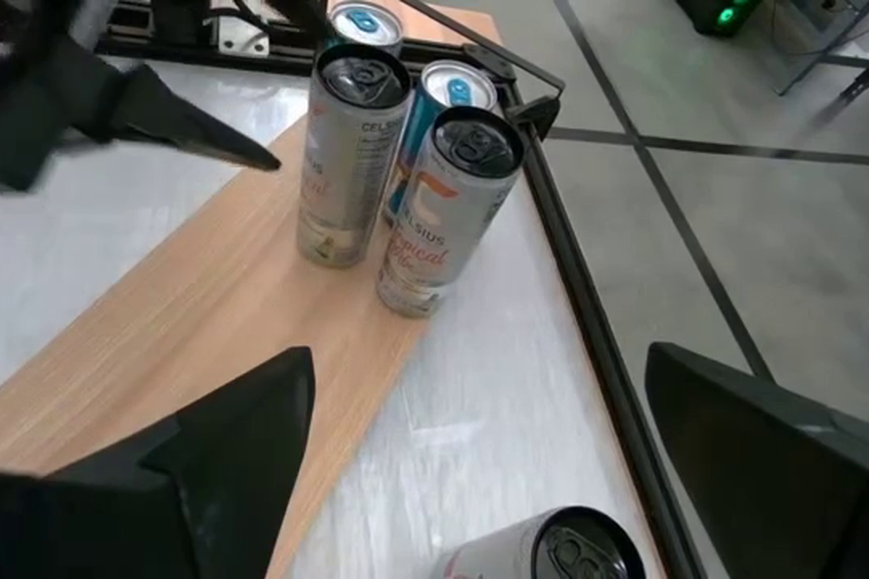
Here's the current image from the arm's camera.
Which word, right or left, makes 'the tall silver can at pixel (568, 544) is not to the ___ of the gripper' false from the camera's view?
right
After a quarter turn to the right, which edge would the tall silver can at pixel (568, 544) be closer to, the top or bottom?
bottom
